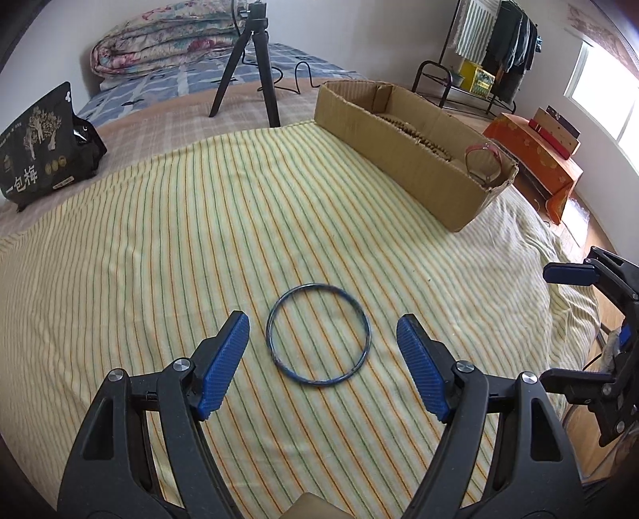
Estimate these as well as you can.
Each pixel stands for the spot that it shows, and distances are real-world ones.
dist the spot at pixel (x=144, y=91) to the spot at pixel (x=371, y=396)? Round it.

0.84 meters

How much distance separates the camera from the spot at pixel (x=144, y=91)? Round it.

0.46 meters

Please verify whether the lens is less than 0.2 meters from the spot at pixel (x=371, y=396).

yes

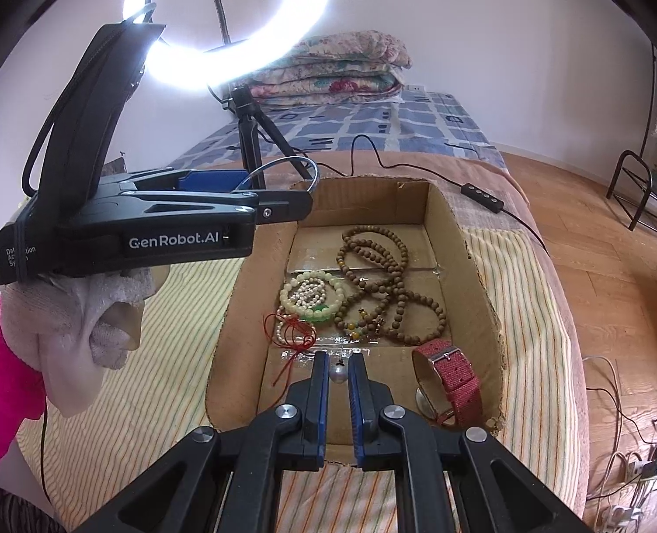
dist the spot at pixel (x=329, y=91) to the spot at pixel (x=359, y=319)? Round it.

1.03 meters

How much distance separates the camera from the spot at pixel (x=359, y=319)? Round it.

0.22 meters

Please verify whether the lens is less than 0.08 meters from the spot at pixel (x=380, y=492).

no

